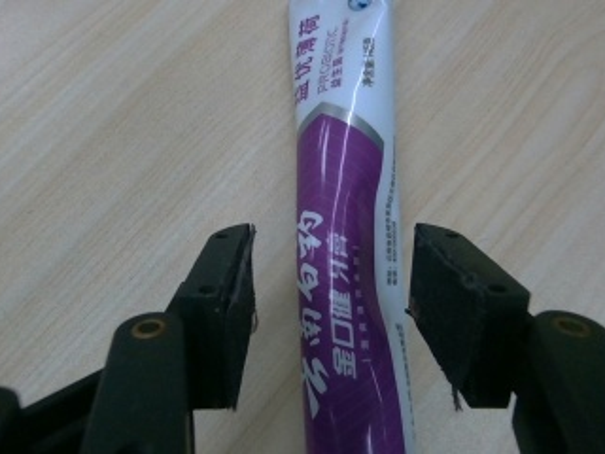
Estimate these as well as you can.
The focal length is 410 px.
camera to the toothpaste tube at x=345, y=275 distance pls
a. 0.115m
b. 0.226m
a.
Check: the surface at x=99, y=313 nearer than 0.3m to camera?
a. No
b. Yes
b.
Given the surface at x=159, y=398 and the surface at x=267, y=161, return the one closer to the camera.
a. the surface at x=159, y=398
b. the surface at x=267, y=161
a.
